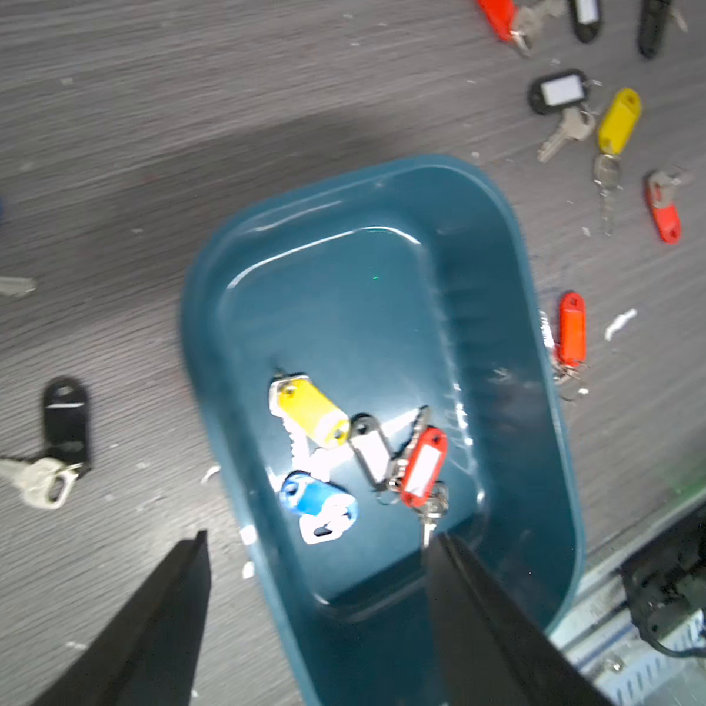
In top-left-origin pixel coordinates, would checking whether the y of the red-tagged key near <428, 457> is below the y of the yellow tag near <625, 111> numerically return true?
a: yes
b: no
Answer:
b: no
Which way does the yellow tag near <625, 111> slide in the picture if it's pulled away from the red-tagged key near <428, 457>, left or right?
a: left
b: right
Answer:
b: right
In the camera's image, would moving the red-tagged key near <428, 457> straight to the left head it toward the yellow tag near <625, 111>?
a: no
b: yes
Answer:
a: no
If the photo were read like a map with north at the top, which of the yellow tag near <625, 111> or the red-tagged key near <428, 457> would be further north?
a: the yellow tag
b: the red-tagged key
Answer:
a: the yellow tag
